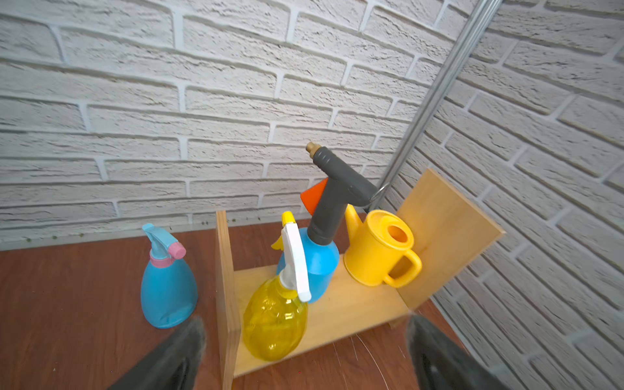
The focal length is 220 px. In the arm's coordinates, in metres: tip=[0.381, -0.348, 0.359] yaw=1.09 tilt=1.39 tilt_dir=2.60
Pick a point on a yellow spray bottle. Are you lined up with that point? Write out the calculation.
Yellow spray bottle: at (275, 320)
Going straight down, the gripper lands: below the picture
Error right in the picture ≈ 0.011 m
Error up in the picture ≈ 0.085 m
Picture right, in the arm's axes = (cos(yaw), sin(yaw)) = (cos(1.09), sin(1.09)) = (0.462, 0.887)
Picture up, in the arm's axes = (-sin(yaw), cos(yaw)) = (-0.887, 0.462)
Move = error right × picture right + error up × picture up = 0.011 × (0.462, 0.887) + 0.085 × (-0.887, 0.462) = (-0.070, 0.049) m
Target = tip + move = (0.381, -0.348) + (-0.070, 0.049) = (0.311, -0.299) m
Length of the move = √((-0.070)² + 0.049²) = 0.085 m
Lined up (within 0.02 m)? 0.085 ≥ 0.02, so no
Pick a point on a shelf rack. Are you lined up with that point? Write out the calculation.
Shelf rack: at (355, 314)
Going straight down, the gripper lands: below the picture
Error right in the picture ≈ 0.167 m
Error up in the picture ≈ 0.153 m
Picture right, in the arm's axes = (cos(yaw), sin(yaw)) = (cos(1.09), sin(1.09)) = (0.462, 0.887)
Picture up, in the arm's axes = (-sin(yaw), cos(yaw)) = (-0.887, 0.462)
Move = error right × picture right + error up × picture up = 0.167 × (0.462, 0.887) + 0.153 × (-0.887, 0.462) = (-0.059, 0.219) m
Target = tip + move = (0.381, -0.348) + (-0.059, 0.219) = (0.322, -0.129) m
Length of the move = √((-0.059)² + 0.219²) = 0.227 m
Lined up (within 0.02 m)? 0.227 ≥ 0.02, so no
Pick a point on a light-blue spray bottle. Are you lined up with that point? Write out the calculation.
Light-blue spray bottle: at (169, 290)
Going straight down, the gripper lands: below the picture
Error right in the picture ≈ -0.142 m
Error up in the picture ≈ 0.140 m
Picture right, in the arm's axes = (cos(yaw), sin(yaw)) = (cos(1.09), sin(1.09)) = (0.462, 0.887)
Picture up, in the arm's axes = (-sin(yaw), cos(yaw)) = (-0.887, 0.462)
Move = error right × picture right + error up × picture up = -0.142 × (0.462, 0.887) + 0.140 × (-0.887, 0.462) = (-0.190, -0.061) m
Target = tip + move = (0.381, -0.348) + (-0.190, -0.061) = (0.191, -0.409) m
Length of the move = √((-0.190)² + (-0.061)²) = 0.200 m
Lined up (within 0.02 m)? 0.200 ≥ 0.02, so no
